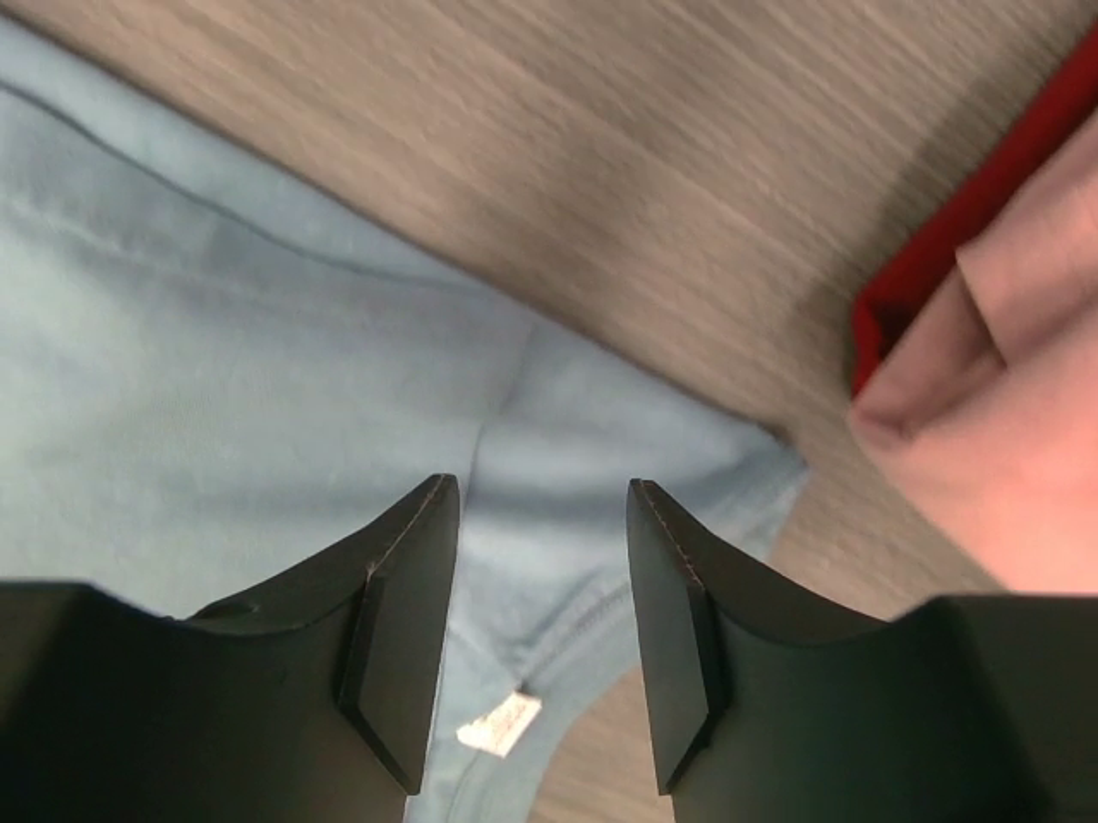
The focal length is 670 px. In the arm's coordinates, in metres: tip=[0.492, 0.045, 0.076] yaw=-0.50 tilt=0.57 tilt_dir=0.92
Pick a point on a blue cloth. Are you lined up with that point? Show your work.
Blue cloth: at (237, 367)
Going straight down, the gripper lands at: (524, 414)
Gap right in the image ≈ -0.081 m
Gap up in the image ≈ 0.015 m
Image right, in the arm's axes = (cos(yaw), sin(yaw)) = (cos(-0.50), sin(-0.50)) = (0.878, -0.479)
Image up, in the arm's axes = (-sin(yaw), cos(yaw)) = (0.479, 0.878)
Move = gap right × image right + gap up × image up = -0.081 × (0.878, -0.479) + 0.015 × (0.479, 0.878) = (-0.064, 0.052) m
Target = tip + move = (0.492, 0.045) + (-0.064, 0.052) = (0.428, 0.097) m
Distance to move = √((-0.064)² + 0.052²) = 0.082 m
Lined up (within 0.02 m)? 0.082 ≥ 0.02, so no
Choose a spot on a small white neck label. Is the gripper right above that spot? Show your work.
Small white neck label: at (493, 732)
Going straight down, the gripper lands at: (524, 414)
Gap right in the image ≈ -0.011 m
Gap up in the image ≈ -0.121 m
Image right, in the arm's axes = (cos(yaw), sin(yaw)) = (cos(-0.50), sin(-0.50)) = (0.878, -0.479)
Image up, in the arm's axes = (-sin(yaw), cos(yaw)) = (0.479, 0.878)
Move = gap right × image right + gap up × image up = -0.011 × (0.878, -0.479) + (-0.121) × (0.479, 0.878) = (-0.068, -0.101) m
Target = tip + move = (0.492, 0.045) + (-0.068, -0.101) = (0.424, -0.056) m
Distance to move = √((-0.068)² + (-0.101)²) = 0.122 m
Lined up (within 0.02 m)? 0.122 ≥ 0.02, so no
